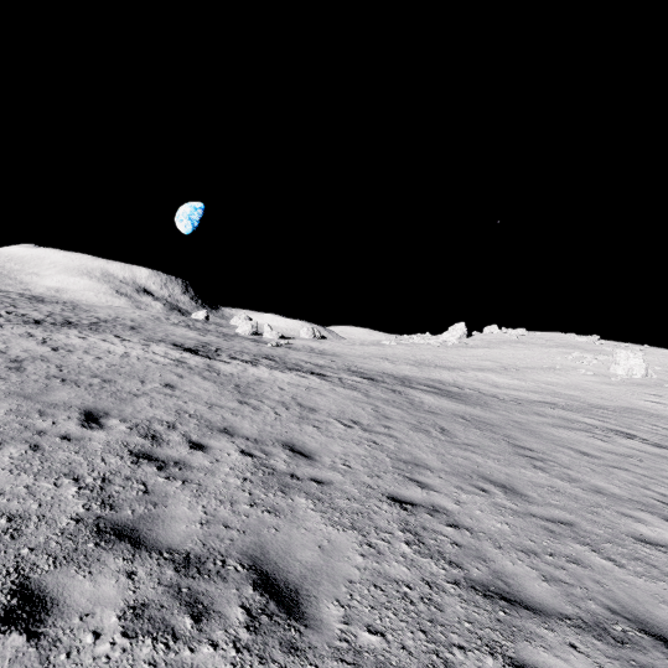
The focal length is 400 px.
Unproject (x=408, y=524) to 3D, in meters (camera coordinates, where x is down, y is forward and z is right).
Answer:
(2.67, 5.67, 1.04)

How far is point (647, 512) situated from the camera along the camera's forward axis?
7.98m

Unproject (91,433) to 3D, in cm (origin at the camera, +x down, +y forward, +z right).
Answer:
(170, 689, -416)

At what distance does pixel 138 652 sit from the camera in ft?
9.52

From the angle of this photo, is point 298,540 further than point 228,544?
Yes

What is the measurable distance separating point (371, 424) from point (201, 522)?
7162 mm

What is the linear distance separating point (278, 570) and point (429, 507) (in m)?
3.11

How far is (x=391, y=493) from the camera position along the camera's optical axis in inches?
263

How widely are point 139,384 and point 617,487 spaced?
12287mm

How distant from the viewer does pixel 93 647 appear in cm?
287

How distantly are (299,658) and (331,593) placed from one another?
0.85 meters

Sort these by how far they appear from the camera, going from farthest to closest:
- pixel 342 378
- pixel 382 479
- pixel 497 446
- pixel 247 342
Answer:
pixel 247 342, pixel 342 378, pixel 497 446, pixel 382 479

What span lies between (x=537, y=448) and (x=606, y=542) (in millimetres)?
5851

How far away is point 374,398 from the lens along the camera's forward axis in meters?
16.0

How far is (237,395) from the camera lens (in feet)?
39.4

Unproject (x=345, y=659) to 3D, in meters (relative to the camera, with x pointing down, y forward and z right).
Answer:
(2.52, 3.18, 0.09)

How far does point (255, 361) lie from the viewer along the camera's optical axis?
22.2 metres

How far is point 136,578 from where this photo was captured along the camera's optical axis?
363 cm

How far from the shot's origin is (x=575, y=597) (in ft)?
15.2

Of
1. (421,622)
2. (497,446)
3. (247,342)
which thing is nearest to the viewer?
(421,622)

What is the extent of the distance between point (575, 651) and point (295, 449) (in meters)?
5.27

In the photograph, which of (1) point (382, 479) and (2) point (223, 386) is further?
(2) point (223, 386)

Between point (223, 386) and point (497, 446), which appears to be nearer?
point (497, 446)
